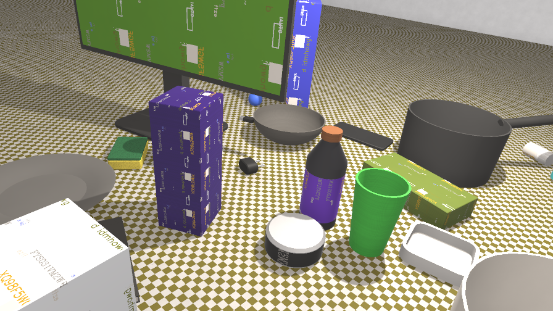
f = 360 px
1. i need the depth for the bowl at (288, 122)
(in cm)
Close to 90.3 centimetres.
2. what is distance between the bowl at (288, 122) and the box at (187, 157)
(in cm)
Just about 45.9 centimetres.
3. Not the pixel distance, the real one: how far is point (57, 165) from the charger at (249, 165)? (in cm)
The distance is about 34.2 centimetres.
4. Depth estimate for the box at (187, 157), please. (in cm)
Roughly 47.6 centimetres from the viewpoint.
